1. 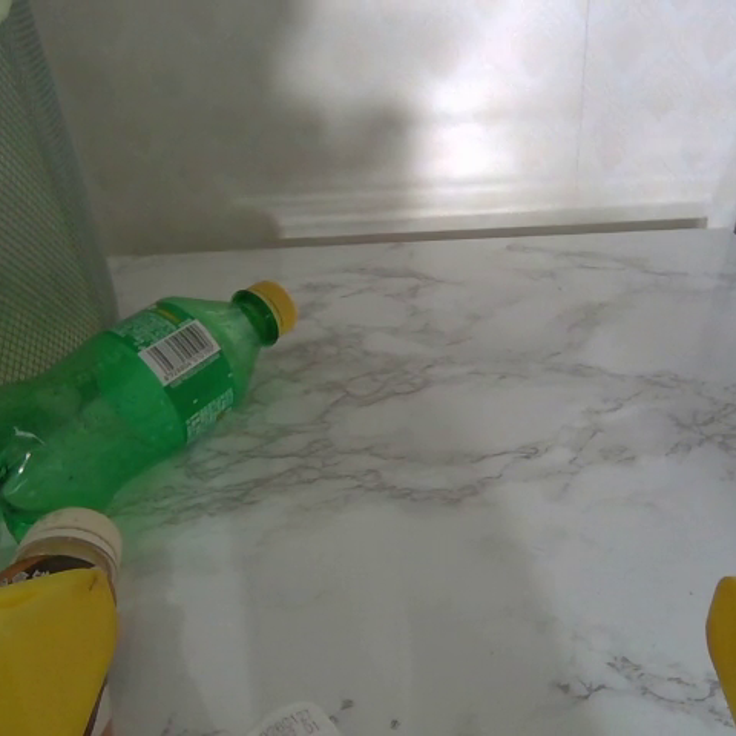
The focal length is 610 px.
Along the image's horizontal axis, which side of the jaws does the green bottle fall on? left
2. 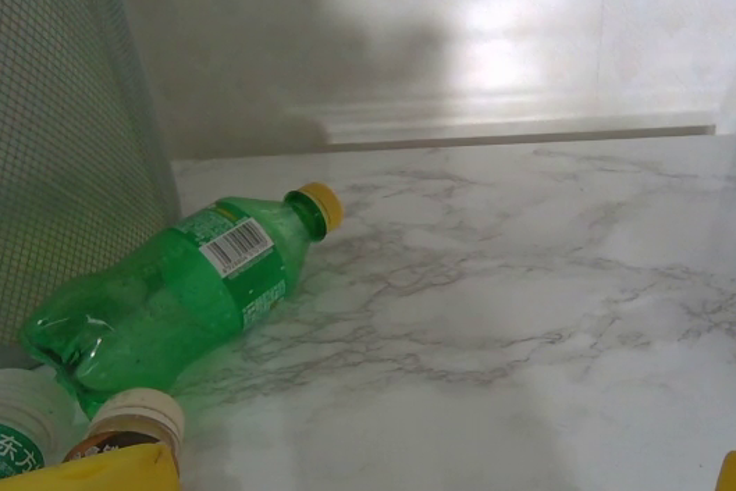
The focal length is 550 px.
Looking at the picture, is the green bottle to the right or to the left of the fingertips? left
